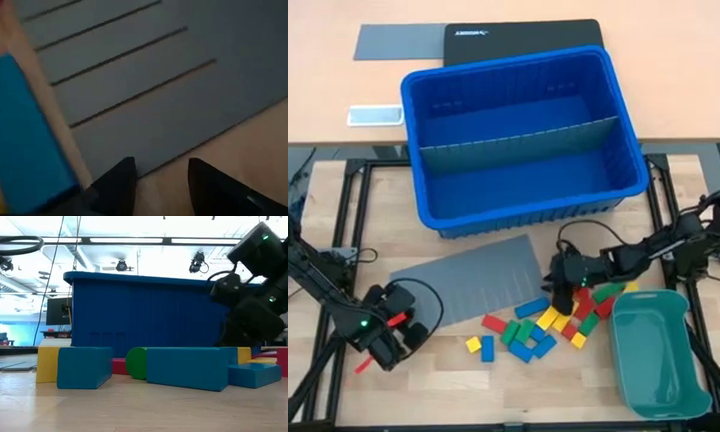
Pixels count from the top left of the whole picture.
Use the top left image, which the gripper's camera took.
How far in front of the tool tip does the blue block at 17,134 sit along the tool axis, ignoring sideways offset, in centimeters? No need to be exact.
1 cm more.
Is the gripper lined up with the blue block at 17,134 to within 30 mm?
no
